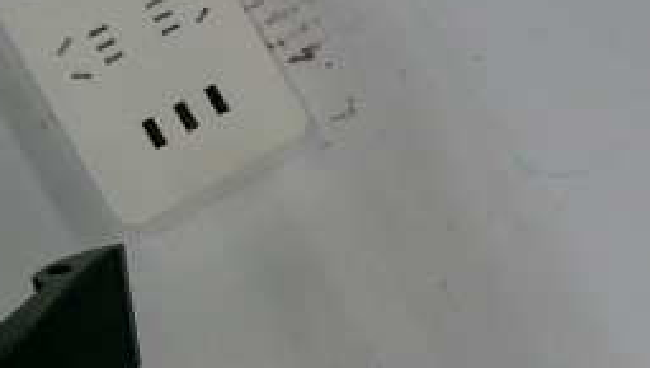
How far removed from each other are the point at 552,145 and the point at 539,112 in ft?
0.06

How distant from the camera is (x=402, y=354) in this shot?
0.24m

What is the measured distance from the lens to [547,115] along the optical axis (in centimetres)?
27.0

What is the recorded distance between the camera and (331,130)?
0.26 m

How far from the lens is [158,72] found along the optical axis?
8.81 inches

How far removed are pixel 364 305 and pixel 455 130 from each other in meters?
0.09

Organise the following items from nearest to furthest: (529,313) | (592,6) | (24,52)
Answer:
(24,52) → (529,313) → (592,6)

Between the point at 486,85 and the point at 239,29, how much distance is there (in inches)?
4.72

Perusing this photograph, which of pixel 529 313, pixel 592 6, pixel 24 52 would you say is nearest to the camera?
pixel 24 52

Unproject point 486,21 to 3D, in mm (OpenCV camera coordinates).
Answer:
(79, -79, 275)

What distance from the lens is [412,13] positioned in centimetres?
27.2

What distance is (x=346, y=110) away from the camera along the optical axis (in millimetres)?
260

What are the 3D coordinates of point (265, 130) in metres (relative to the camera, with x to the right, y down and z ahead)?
(-0.024, -0.021, 0.224)

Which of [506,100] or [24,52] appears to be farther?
[506,100]

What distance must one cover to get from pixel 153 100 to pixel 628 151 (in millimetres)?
223

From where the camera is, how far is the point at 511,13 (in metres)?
0.28

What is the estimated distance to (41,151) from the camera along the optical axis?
9.50 inches

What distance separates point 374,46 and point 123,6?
111 millimetres

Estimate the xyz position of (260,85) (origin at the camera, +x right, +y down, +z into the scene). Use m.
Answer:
(-0.026, -0.039, 0.227)

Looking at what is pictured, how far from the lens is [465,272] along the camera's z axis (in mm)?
252

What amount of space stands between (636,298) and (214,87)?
217mm

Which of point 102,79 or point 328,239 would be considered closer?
point 102,79
